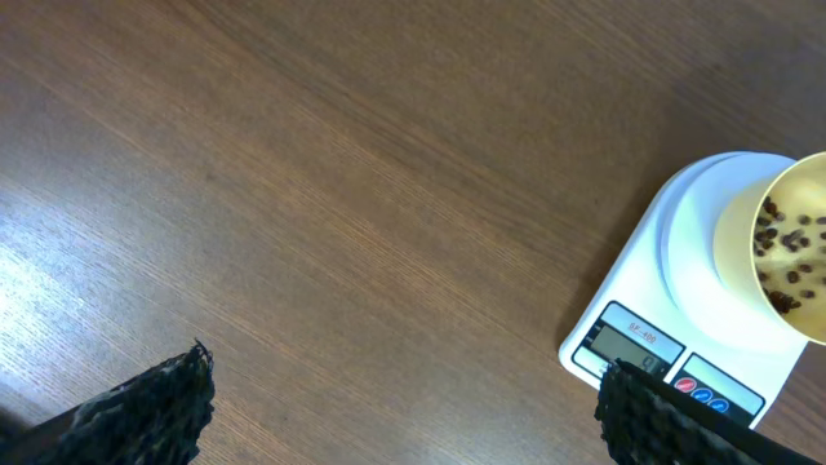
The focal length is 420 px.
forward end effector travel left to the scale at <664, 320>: 18 centimeters
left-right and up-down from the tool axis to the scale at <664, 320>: 19 centimeters to the right / 12 centimeters down
